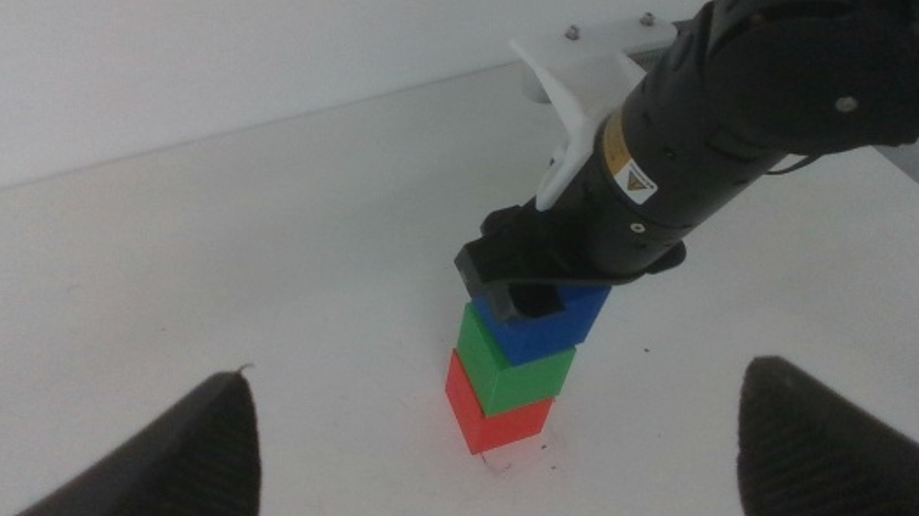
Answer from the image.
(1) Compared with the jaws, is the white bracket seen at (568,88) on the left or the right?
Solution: right
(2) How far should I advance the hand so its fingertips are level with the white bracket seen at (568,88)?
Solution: approximately 22.4 centimetres
